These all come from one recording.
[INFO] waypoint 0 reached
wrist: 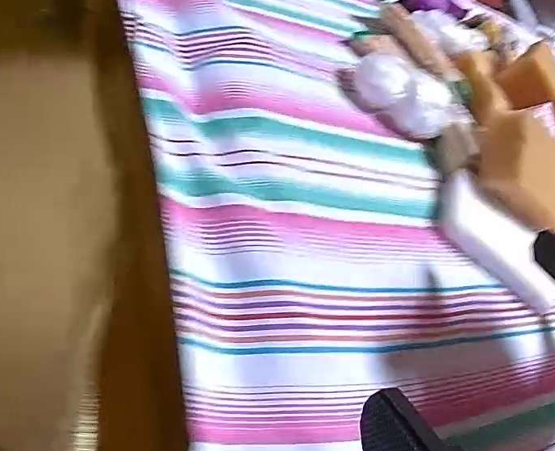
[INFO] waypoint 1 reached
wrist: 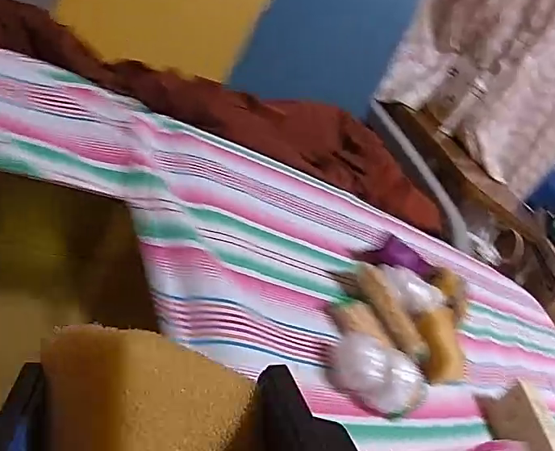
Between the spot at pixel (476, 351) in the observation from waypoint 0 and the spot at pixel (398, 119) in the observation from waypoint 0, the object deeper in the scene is the spot at pixel (398, 119) in the observation from waypoint 0.
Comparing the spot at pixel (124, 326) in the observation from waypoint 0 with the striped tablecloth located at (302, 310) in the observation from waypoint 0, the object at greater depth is the striped tablecloth located at (302, 310) in the observation from waypoint 0.
